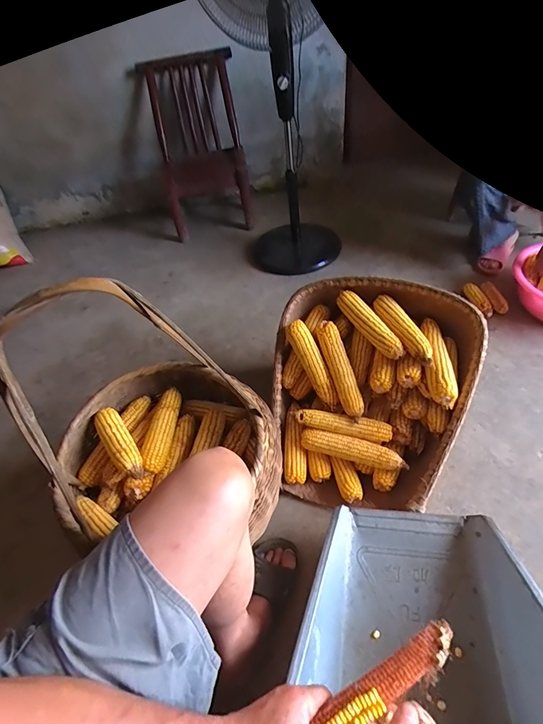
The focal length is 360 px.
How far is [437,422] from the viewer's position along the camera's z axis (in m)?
0.77

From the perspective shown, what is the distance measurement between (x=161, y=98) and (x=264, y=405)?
1239 mm

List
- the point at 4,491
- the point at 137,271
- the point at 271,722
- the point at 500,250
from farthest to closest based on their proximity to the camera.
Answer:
the point at 137,271, the point at 500,250, the point at 4,491, the point at 271,722

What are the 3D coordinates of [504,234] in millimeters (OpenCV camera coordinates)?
(810, -441, 1259)

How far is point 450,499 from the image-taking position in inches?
31.79

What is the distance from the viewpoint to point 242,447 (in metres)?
0.74

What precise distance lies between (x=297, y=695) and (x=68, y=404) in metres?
1.05

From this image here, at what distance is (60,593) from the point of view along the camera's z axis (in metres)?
0.35

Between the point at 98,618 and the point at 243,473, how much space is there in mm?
187

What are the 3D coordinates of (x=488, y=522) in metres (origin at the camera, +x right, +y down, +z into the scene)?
(0.392, 0.290, 0.656)

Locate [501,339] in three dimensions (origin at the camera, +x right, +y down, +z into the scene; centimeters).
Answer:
(69.5, -6.8, 109.5)

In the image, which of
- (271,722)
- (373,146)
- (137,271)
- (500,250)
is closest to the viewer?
(271,722)

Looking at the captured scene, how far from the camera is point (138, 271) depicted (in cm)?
143.6

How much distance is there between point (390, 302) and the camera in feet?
2.77

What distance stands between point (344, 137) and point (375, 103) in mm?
180

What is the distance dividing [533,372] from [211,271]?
110.5 cm

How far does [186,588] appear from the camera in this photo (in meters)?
0.36

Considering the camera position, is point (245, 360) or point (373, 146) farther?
point (373, 146)

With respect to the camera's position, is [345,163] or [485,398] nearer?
[485,398]

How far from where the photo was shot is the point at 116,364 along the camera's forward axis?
1.21 meters

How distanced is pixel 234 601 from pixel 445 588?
42.3 centimetres

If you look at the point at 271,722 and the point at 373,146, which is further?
the point at 373,146

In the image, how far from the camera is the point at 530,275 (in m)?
1.12
